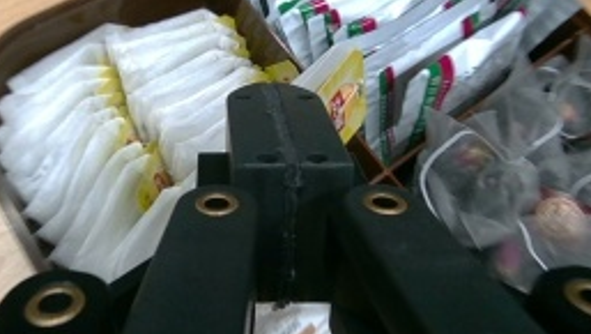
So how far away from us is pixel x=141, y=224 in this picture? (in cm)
about 18.7 cm

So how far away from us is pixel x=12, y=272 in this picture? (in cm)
about 20.5 cm

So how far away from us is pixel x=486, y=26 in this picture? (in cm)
about 24.3 cm

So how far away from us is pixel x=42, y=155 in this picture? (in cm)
about 18.6 cm

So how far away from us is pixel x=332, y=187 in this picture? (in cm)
about 8.8 cm

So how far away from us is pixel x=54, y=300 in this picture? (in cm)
about 6.0 cm

